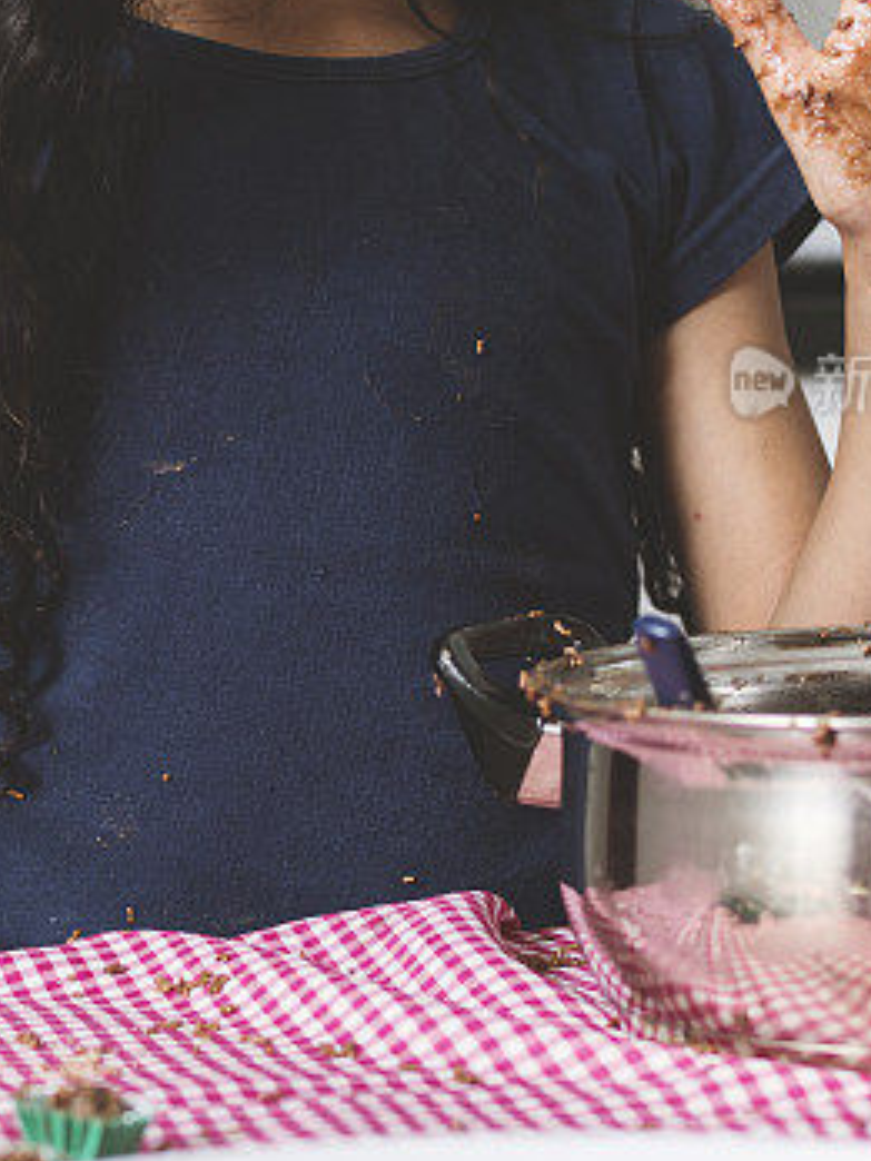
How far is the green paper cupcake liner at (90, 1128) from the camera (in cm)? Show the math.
Endpoints: (17, 1119), (145, 1138)
True size ~ 2.7 cm
Apparent size = sqrt((145 - 17)**2 + (1138 - 1119)**2) = 129 px
Focal length ~ 2890 px
Depth = focal length * true size / apparent size = 2890 * 2.7 / 129 = 60.5 cm
